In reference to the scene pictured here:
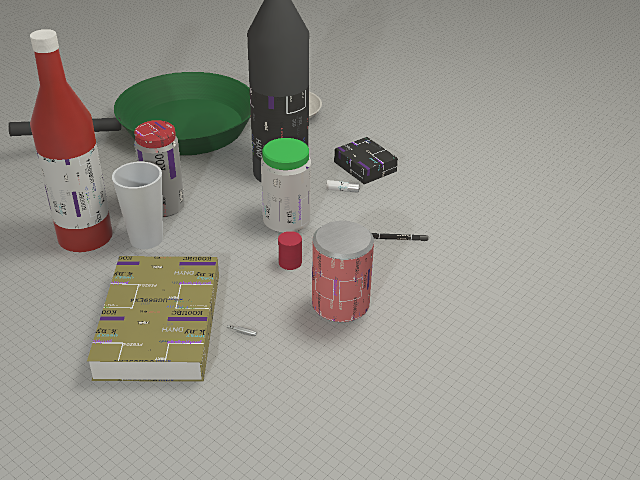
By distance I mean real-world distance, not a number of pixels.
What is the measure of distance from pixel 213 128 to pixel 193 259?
0.39 meters

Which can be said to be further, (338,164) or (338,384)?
(338,164)

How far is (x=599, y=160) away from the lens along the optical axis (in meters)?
1.31

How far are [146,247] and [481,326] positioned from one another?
1.531 ft

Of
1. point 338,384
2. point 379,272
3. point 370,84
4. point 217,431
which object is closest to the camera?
point 217,431

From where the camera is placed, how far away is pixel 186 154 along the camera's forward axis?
1296 millimetres

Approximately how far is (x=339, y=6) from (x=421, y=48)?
0.28 metres

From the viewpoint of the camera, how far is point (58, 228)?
1082mm

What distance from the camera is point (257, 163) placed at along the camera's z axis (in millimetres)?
1225

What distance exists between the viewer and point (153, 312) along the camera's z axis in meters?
0.95

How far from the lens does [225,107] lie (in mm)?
1422

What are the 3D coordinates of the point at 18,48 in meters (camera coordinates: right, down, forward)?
(-0.613, -0.390, 1.614)

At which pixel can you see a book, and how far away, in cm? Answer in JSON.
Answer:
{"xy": [156, 320], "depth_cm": 94.5}

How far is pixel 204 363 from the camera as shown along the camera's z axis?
0.92m

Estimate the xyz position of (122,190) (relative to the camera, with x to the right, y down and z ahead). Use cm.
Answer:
(-25.8, -6.5, 103.6)

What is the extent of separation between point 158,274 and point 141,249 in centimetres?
10.6

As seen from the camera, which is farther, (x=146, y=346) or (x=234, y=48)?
(x=234, y=48)

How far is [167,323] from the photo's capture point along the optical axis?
0.94 m

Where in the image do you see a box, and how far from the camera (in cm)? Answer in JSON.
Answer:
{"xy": [365, 160], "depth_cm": 124.4}
